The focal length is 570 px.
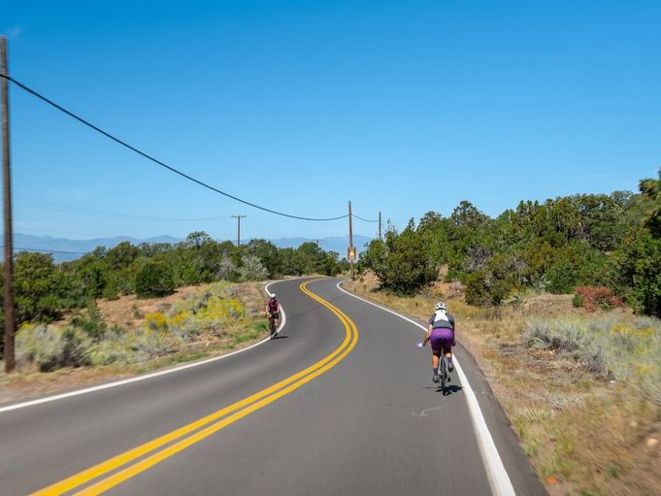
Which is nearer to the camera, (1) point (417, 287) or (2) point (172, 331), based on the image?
(2) point (172, 331)

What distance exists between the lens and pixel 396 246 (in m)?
55.7

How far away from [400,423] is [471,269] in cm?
5045

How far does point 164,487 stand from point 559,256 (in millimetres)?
46362

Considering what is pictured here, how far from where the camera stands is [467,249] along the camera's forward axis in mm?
62812

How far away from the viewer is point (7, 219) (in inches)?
478

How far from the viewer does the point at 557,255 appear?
47.5 metres

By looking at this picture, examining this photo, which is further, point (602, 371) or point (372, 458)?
point (602, 371)

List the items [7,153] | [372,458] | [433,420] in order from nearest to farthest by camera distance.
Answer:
[372,458] → [433,420] → [7,153]

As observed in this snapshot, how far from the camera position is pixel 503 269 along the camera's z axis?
46.3m

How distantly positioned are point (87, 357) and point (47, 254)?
25902 mm

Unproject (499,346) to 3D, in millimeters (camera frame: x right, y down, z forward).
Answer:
(5372, 3185, 19435)

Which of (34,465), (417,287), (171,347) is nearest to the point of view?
(34,465)

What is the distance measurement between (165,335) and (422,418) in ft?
56.1

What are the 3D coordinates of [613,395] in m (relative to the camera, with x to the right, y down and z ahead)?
(4.51, 2.39, 9.94)

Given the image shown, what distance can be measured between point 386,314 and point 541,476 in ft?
92.6

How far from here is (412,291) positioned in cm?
5457

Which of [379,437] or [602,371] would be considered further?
[602,371]

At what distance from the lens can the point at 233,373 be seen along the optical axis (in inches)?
517

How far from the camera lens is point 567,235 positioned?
222 ft

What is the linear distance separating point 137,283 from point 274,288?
43.7 ft

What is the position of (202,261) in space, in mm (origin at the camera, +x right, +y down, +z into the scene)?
(-17151, 1797, 73847)

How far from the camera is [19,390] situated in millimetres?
9120
